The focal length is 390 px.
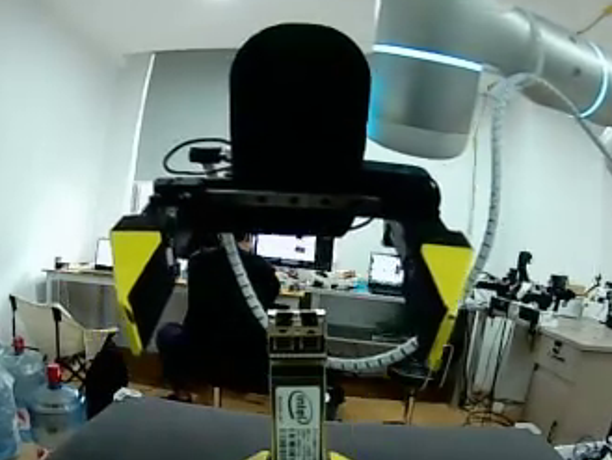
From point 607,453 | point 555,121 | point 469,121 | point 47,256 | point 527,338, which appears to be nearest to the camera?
point 469,121

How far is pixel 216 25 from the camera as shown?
8.540 feet

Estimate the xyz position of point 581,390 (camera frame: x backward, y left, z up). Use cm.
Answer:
(-141.5, -133.4, -68.4)

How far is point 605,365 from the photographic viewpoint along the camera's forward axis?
1.419 meters

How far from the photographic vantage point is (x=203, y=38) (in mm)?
2811

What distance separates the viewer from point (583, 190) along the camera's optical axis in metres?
2.794

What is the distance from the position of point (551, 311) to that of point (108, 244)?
111.06 inches

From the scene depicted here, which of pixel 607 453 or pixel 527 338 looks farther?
pixel 527 338

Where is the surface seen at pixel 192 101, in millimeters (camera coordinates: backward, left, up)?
(-3030, 911, 1090)

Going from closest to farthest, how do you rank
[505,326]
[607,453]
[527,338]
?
[607,453]
[527,338]
[505,326]

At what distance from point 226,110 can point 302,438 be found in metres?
3.162

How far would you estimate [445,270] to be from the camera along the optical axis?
124 millimetres

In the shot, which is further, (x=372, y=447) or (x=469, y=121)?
(x=372, y=447)

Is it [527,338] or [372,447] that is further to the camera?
[527,338]

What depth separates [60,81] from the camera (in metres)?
2.239

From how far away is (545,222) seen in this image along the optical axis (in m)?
2.809

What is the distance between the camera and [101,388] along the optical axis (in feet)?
5.824

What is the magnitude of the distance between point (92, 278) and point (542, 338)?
8.724 feet

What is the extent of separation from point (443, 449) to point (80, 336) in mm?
1865

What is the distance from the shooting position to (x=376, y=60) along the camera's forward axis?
12.50 inches

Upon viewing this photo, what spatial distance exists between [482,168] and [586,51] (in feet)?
9.568

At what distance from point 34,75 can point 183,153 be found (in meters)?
1.383

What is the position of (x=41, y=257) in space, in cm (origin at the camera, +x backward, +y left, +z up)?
(-221.9, 178.2, -10.4)
